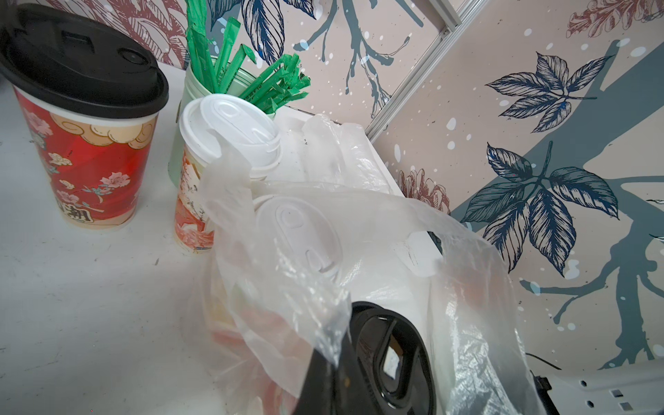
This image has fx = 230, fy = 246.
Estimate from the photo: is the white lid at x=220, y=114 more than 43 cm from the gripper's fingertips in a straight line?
nope
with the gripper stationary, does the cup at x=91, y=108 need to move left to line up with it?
nope
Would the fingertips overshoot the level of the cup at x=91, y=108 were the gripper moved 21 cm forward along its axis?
yep
